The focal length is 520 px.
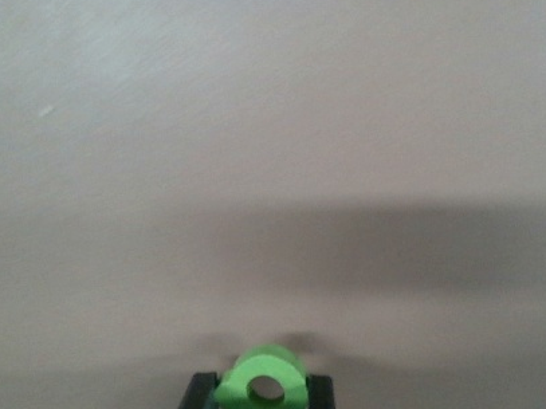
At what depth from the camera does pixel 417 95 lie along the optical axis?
0.17 m

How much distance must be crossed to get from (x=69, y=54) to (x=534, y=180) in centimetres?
16.0

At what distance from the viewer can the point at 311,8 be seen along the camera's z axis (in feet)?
0.55

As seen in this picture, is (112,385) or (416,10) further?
(112,385)

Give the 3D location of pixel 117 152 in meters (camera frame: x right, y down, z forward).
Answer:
(-0.052, -0.017, 0.176)

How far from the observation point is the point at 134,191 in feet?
0.58

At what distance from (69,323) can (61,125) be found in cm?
6.9

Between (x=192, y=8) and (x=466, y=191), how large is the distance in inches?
4.27

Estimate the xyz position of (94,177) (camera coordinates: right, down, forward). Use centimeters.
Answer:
(-6.0, -0.9, 17.8)

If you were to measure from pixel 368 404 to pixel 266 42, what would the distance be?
0.430 ft

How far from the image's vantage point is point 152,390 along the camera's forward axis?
187mm

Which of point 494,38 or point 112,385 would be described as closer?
point 494,38

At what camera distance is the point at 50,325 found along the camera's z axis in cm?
18.6

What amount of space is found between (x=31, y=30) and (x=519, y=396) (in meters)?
0.21

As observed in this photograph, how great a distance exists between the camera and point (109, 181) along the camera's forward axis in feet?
0.58

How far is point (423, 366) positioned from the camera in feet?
0.60

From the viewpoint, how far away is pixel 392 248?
0.18 m

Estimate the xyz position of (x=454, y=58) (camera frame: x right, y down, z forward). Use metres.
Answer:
(0.059, -0.048, 0.168)

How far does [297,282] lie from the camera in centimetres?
18.0

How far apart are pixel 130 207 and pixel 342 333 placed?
0.280 ft
